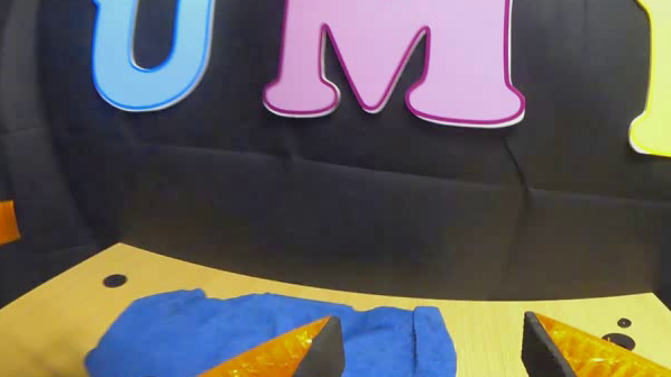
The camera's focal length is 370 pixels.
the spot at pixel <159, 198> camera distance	648 mm
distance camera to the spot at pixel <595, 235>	423 mm
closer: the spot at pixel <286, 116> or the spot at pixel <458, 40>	The spot at pixel <458, 40>
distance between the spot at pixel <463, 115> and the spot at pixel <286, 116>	244 mm
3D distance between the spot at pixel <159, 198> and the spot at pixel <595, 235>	756 mm
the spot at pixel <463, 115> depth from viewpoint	419 mm
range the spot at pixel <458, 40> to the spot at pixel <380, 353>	451 mm
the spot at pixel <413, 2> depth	389 mm
